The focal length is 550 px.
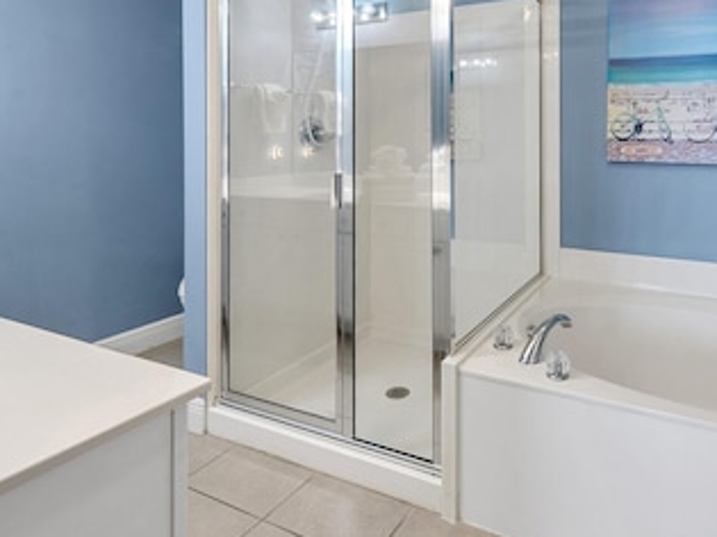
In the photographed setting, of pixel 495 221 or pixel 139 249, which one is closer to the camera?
pixel 495 221

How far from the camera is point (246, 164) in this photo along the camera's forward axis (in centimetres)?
248

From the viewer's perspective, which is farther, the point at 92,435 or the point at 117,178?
the point at 117,178

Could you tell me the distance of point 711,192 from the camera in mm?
2088

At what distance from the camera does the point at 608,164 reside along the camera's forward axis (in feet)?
7.75

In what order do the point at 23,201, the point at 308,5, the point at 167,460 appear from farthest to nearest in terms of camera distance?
the point at 23,201, the point at 308,5, the point at 167,460

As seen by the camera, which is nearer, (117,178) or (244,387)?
(244,387)

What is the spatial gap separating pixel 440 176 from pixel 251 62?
106 cm

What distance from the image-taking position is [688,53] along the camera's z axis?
6.70 ft

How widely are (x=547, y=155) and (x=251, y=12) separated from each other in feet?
4.77

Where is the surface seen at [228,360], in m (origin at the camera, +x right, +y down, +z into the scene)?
(-0.49, 0.38, 2.47)

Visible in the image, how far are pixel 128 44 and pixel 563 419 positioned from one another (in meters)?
2.96

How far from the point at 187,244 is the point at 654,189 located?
6.69 ft

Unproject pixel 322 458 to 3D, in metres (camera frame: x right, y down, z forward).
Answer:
(-0.09, 0.68, 2.08)

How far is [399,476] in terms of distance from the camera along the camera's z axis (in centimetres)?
186

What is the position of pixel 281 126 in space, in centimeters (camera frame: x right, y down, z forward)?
(-29, -62, 249)

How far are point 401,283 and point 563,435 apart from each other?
97 cm

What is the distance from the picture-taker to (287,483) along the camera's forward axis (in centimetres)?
205

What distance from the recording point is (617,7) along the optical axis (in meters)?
2.23

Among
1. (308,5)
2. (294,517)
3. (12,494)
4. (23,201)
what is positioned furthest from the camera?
(23,201)

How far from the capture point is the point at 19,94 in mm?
2893

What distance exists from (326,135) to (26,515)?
1770mm

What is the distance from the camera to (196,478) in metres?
2.14
